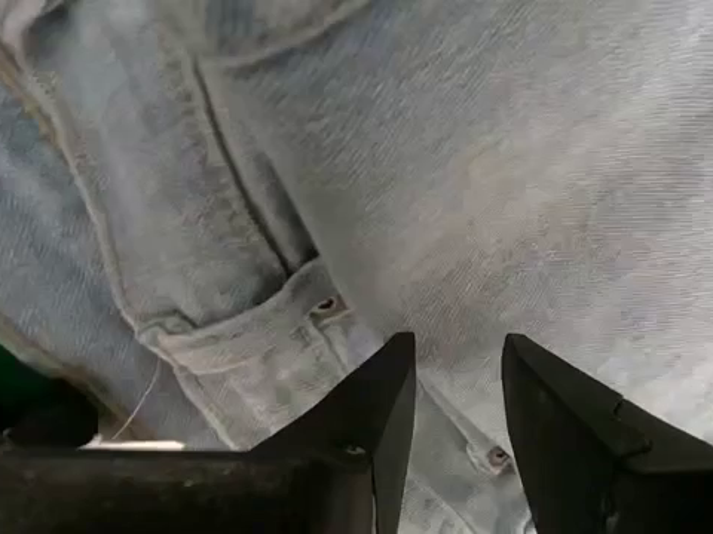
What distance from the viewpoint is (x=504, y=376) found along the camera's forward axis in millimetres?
99

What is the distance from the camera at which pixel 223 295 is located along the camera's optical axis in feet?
0.372

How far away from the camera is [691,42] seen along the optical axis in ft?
0.316

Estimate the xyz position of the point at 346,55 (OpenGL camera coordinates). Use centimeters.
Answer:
(-0.2, 4.1, -9.5)

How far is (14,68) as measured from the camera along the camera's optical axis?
97 mm

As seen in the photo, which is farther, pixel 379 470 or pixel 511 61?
pixel 511 61

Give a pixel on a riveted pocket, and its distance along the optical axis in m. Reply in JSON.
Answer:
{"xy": [309, 303], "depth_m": 0.117}

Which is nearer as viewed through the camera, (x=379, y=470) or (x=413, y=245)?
(x=379, y=470)

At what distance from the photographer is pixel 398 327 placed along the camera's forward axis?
12.2 centimetres

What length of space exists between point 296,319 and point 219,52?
0.059 m

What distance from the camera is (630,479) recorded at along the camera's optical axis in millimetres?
50

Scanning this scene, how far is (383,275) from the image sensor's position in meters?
0.116

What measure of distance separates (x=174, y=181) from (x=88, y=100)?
2.2 centimetres

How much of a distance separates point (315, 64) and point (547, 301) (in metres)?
0.082

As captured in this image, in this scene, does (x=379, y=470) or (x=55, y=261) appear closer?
(x=379, y=470)

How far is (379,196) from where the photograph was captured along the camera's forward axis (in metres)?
0.109

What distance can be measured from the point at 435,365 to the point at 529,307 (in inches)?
1.15

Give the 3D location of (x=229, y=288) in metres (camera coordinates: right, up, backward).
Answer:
(-0.029, -0.005, -0.113)
